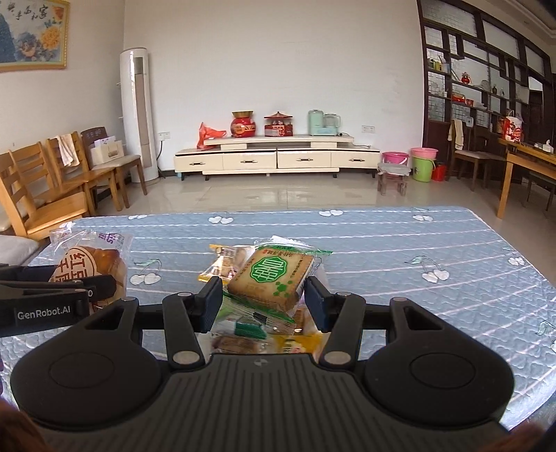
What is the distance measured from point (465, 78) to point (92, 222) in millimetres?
3879

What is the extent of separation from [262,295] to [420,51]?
334.3 centimetres

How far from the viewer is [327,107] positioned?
2.548m

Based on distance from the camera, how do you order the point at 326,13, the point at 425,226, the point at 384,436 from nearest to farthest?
1. the point at 384,436
2. the point at 425,226
3. the point at 326,13

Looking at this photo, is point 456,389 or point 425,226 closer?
point 456,389

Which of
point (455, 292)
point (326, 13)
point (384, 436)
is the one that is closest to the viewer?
point (384, 436)

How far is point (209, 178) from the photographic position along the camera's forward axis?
2895 mm

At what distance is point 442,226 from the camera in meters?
0.558

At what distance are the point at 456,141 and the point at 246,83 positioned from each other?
252.3 centimetres

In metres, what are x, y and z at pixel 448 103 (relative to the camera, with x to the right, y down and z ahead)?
(2.183, -1.554, 2.386)

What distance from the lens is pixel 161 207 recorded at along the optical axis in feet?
7.105

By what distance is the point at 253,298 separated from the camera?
122 mm

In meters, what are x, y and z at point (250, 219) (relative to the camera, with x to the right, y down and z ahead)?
(-0.050, -0.026, 0.639)

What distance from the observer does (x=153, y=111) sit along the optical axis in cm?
271.1

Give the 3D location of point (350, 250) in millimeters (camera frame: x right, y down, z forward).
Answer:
(154, 40, 491)

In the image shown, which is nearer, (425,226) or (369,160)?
(425,226)

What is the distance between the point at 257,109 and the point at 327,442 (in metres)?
2.929

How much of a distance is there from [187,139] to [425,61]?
2996 millimetres

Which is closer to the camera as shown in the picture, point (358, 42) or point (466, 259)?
point (466, 259)

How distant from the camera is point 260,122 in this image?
2.702 meters

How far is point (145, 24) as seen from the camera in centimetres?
217.7

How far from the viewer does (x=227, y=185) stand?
103.05 inches

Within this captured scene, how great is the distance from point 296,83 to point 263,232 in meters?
2.468
